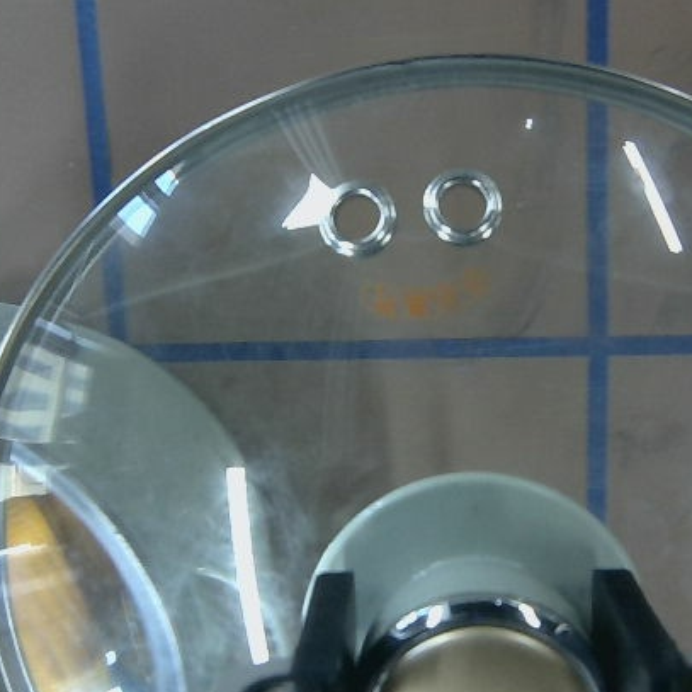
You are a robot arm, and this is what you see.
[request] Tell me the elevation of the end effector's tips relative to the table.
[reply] About 241 mm
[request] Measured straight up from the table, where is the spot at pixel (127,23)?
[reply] About 0 mm
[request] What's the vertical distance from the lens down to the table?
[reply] About 388 mm
